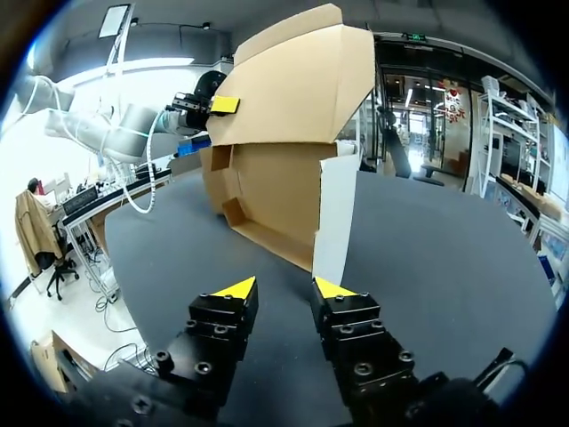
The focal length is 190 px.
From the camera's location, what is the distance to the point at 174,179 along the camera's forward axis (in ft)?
5.390

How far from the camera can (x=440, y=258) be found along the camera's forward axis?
7.45 inches

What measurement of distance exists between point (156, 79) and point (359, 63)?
370.3 cm

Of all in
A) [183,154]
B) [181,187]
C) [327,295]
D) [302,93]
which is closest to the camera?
[327,295]

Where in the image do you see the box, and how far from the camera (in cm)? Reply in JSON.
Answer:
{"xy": [275, 168], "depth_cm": 24.1}

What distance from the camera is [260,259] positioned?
233 mm

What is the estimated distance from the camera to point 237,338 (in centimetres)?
6.8

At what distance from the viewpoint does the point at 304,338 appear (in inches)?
5.14

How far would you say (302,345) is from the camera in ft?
0.408

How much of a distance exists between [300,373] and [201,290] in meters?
0.138

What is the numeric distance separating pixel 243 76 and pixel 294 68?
9.8cm

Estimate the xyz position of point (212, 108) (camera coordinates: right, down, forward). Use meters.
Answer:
(-0.100, -0.142, 0.211)

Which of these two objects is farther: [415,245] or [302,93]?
[415,245]

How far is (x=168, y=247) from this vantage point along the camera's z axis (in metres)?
0.259

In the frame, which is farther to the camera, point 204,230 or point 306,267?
point 204,230

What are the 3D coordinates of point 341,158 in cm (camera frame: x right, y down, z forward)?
(3.7, -3.7, 11.7)

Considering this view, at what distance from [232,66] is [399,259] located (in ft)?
14.291

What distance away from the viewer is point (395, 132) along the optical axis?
4.252 feet
